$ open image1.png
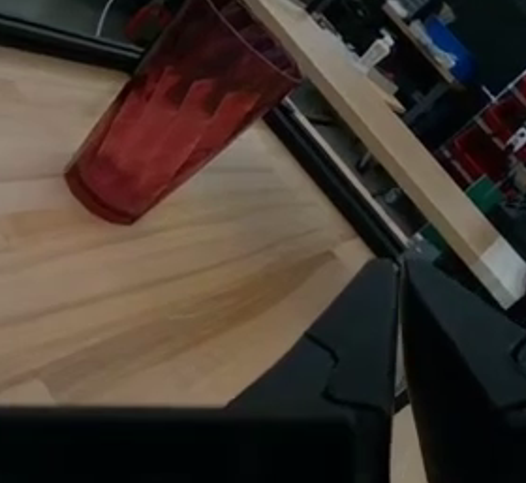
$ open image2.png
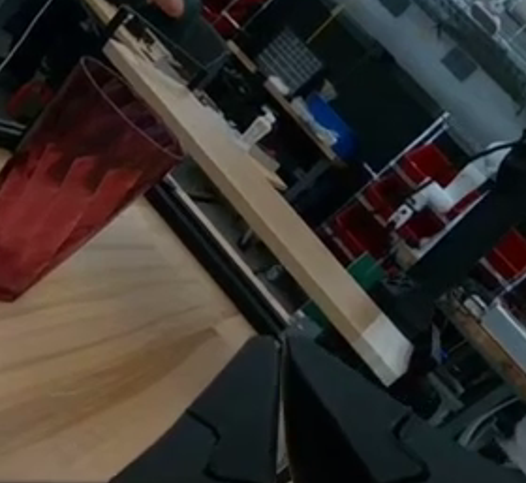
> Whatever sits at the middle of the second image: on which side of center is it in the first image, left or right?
Right.
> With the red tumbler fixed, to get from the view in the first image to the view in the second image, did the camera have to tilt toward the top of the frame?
Yes.
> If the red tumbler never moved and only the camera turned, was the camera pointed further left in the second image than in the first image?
No.
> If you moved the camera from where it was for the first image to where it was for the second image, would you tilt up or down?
Up.
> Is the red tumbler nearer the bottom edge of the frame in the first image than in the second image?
No.
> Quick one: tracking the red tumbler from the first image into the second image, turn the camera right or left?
Left.
